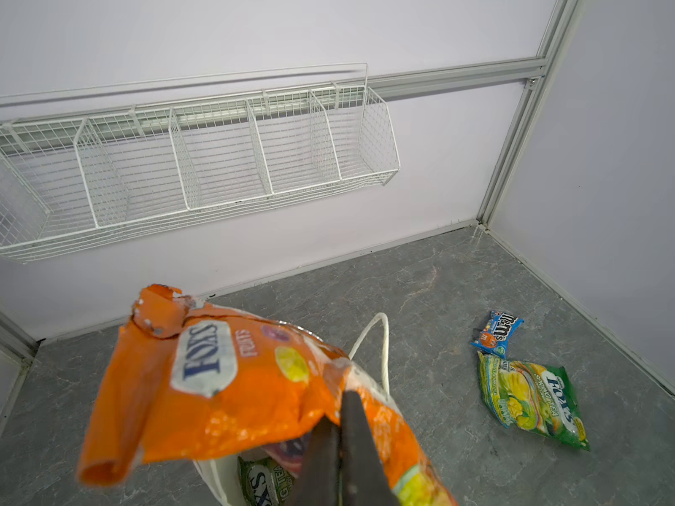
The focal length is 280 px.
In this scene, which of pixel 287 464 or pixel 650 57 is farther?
pixel 650 57

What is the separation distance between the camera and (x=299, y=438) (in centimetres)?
7.9

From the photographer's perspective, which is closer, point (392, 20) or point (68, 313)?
point (392, 20)

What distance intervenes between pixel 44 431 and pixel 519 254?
112.0cm

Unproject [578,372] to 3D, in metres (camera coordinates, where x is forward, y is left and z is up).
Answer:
(0.545, -0.457, -0.213)

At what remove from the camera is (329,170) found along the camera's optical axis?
614 millimetres

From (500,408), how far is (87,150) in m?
0.764

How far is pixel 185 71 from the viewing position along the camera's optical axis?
42.1 cm

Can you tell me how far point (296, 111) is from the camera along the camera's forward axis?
0.513 metres

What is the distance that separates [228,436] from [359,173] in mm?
628

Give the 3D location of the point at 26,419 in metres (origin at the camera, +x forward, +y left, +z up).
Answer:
(0.487, 0.537, -0.268)

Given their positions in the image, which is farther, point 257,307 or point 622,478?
point 257,307

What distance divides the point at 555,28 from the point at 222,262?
866mm

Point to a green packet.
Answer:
(264, 481)

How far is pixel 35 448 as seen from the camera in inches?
18.06

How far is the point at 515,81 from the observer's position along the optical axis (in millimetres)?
658

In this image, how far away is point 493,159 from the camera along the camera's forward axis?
0.788m

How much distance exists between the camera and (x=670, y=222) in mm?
526
